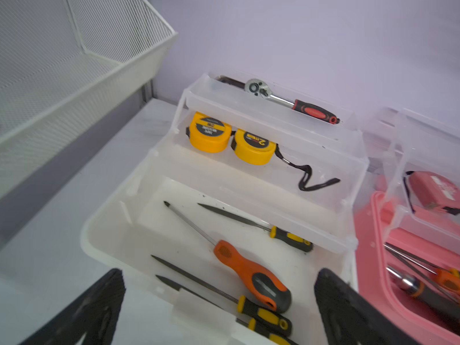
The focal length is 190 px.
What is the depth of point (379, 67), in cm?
32.4
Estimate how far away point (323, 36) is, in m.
0.32
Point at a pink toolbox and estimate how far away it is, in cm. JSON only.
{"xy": [411, 315], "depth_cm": 18.6}
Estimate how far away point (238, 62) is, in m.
0.39
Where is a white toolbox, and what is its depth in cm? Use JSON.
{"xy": [133, 229], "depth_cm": 25.6}
